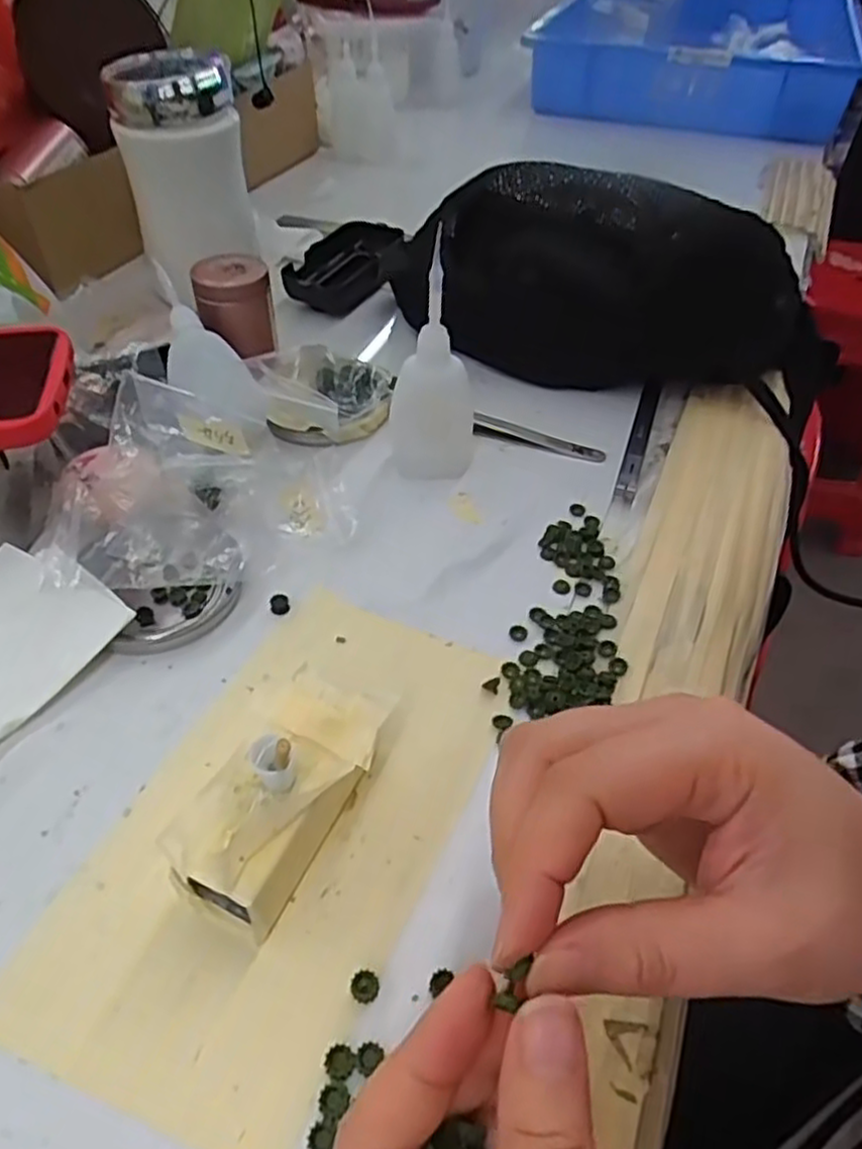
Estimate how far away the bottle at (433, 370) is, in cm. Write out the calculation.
Edge pixels: (439, 224), (439, 480)
Real size ≈ 13.2 cm
Apparent size = 480 − 224 = 256 px
Focal length ≈ 730 px
Depth = focal length × real size ÷ apparent size = 730 × 13.2 ÷ 256 = 37.6 cm
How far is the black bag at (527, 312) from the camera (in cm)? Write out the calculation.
Edge pixels: (283, 266), (834, 358)
Real size ≈ 36.3 cm
Apparent size = √((834 − 283)² + (358 − 266)²) = 559 px
Depth = focal length × real size ÷ apparent size = 730 × 36.3 ÷ 559 = 47.4 cm
